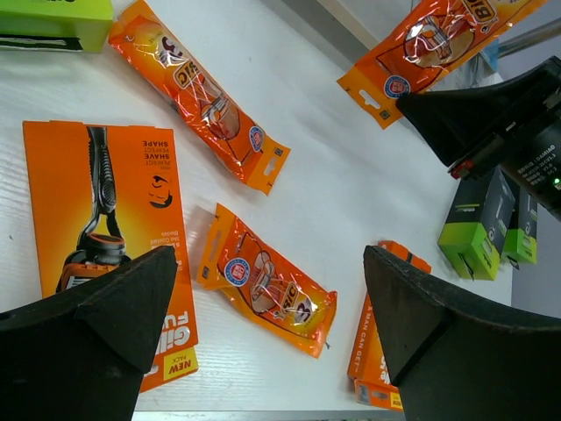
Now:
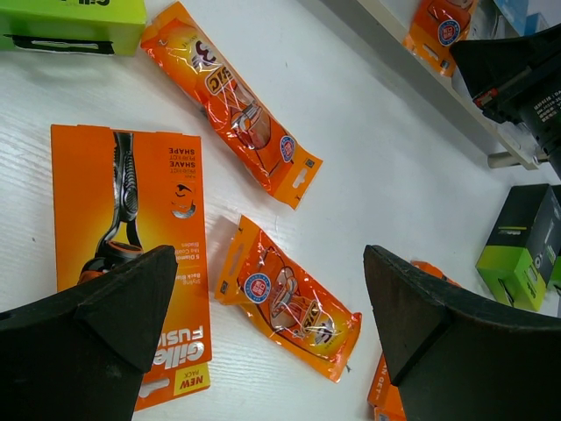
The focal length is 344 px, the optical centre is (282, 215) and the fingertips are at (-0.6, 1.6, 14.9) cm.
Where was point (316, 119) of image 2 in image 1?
[281, 110]
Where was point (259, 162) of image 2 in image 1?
[231, 152]
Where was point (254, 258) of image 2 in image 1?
[232, 244]
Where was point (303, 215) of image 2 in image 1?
[275, 201]
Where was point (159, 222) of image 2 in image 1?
[137, 213]
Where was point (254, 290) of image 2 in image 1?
[234, 274]
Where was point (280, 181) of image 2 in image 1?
[252, 170]
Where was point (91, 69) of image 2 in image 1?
[58, 66]
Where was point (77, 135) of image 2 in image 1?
[50, 131]
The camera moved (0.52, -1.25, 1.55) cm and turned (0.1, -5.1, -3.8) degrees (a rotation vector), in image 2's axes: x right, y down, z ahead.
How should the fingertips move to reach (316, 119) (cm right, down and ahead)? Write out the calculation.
Match in image 1: (281, 110)
Lens distortion: small
Corrected for the turn = (281, 110) rotated by (-0.1, 5.1, 3.8) degrees = (319, 111)
Disparity in y = 111 - 119 = -8 px, too small to triangulate
Depth ~ 35.8 cm
Right of the camera = (x - centre x) * depth / focal length = (316 - 282) * 35.8 / 344 = 3.5 cm
Down from the camera = (y - centre y) * depth / focal length = (119 - 215) * 35.8 / 344 = -10.0 cm
From the fingertips = (right, down, depth) - fingertips = (3.5, -10.0, 35.8) - (-0.6, 1.6, 14.9) = (4.1, -11.6, 20.9) cm
Between the fingers? no
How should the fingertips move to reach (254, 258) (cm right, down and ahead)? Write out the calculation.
Match in image 1: (232, 244)
Lens distortion: small
Corrected for the turn = (232, 244) rotated by (-0.1, 5.1, 3.8) degrees = (261, 242)
Disparity in y = 242 - 258 = -16 px
Pixels from centre = 242 - 215 = 27 px
Depth = (focal length * move down - pixels from centre * move ahead) / disparity = (344 * (-1.25) - 27 * 1.55) / (-16) = (-430 - 41.85) / (-16) = -471.85 / (-16) = 29.5 cm
Right of the camera = (x - centre x) * depth / focal length = (254 - 282) * 29.5 / 344 = -2.4 cm
Down from the camera = (y - centre y) * depth / focal length = (258 - 215) * 29.5 / 344 = 3.7 cm
From the fingertips = (right, down, depth) - fingertips = (-2.4, 3.7, 29.5) - (-0.6, 1.6, 14.9) = (-1.8, 2.1, 14.6) cm
Between the fingers? no
